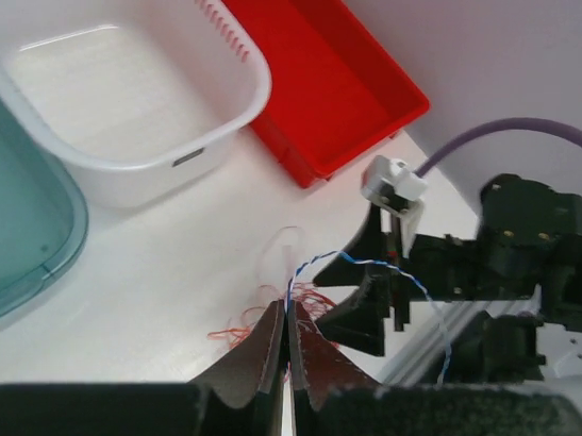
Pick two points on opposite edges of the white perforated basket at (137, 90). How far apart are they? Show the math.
True size ≈ 27.1 cm
Opposite edges: (6, 103), (265, 103)
Apparent size = 265 - 6 = 259 px
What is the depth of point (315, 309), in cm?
58.5
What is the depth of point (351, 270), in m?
0.44
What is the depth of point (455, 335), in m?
0.66
